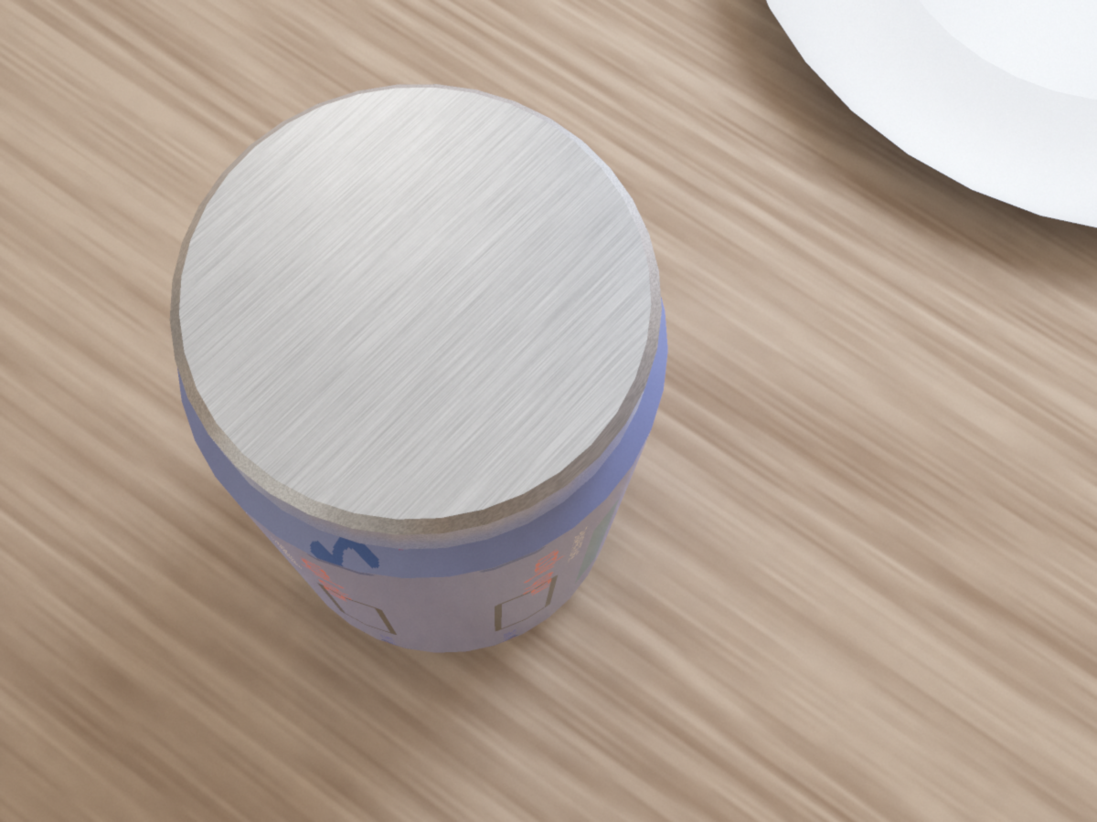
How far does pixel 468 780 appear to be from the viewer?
29.5 centimetres

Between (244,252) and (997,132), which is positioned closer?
(244,252)

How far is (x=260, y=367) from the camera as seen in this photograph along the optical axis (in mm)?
187

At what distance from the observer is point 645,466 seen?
32.2cm

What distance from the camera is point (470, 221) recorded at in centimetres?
19.6

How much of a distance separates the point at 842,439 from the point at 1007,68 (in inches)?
5.18

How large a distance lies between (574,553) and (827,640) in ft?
0.350

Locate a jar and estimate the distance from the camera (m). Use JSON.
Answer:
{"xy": [423, 356], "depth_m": 0.189}

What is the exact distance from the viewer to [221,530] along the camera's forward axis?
312 mm

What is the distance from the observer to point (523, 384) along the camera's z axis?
188 millimetres

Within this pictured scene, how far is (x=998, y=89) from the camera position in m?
0.355

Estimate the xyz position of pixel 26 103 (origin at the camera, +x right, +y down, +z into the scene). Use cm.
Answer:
(-15.3, -9.0, 34.8)

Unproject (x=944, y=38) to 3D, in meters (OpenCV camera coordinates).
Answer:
(0.121, -0.114, 0.362)

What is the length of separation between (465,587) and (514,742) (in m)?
0.101

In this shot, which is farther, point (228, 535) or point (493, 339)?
point (228, 535)

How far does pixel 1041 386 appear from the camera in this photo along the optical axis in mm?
334

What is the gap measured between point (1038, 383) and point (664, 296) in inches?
4.24

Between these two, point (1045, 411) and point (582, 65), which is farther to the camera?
point (582, 65)
